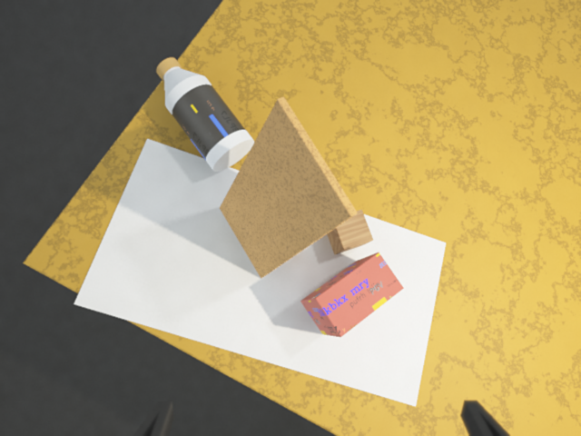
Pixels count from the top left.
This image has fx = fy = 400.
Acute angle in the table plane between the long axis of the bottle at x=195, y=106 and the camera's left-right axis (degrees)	52
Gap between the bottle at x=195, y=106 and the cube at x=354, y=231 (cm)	13.9
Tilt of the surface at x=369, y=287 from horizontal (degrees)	0
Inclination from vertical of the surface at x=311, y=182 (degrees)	11
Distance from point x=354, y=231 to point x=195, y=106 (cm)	24.6
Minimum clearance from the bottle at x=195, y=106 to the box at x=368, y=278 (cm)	19.6
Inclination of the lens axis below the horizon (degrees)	72
